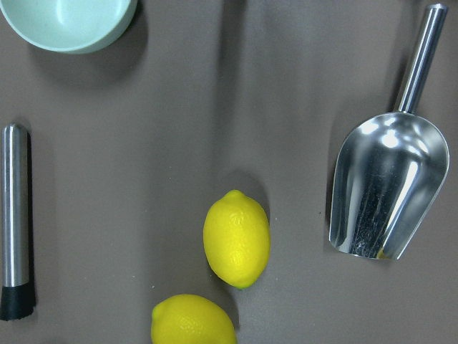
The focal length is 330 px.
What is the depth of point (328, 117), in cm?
34.3
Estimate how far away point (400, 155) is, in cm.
30.4
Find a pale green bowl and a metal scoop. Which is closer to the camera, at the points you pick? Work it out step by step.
Pale green bowl: pixel (70, 26), depth: about 35.4 cm
Metal scoop: pixel (391, 166), depth: about 30.9 cm
Depths: 30.9 < 35.4
Closer: metal scoop
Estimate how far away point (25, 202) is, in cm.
35.9
